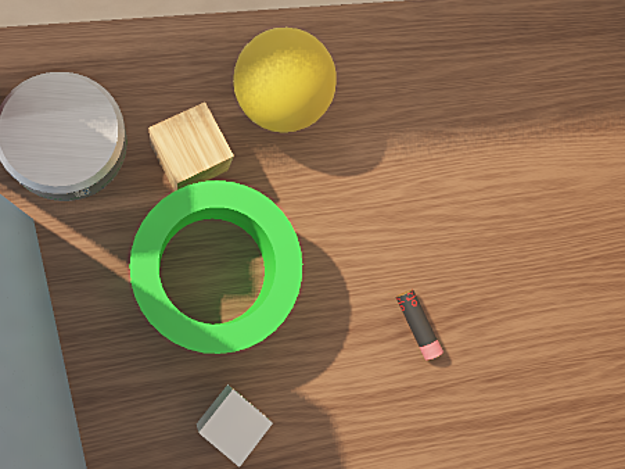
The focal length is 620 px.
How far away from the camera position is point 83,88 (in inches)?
16.06

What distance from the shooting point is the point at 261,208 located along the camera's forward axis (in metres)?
0.411

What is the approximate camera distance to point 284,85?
0.405 meters

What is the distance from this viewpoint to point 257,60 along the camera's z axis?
40.8cm

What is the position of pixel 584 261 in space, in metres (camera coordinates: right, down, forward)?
(0.215, 0.021, 0.515)

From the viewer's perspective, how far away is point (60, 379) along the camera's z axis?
389mm

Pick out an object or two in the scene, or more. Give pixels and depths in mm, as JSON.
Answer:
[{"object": "can", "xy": [61, 136], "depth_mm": 400}, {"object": "ball", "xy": [284, 79], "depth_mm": 404}, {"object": "cube", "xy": [233, 425], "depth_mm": 403}]

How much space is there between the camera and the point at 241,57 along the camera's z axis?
1.378 feet

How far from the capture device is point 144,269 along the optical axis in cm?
38.9

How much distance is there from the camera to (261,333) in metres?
0.400

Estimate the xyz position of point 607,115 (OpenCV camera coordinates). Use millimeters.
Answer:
(246, -100, 539)
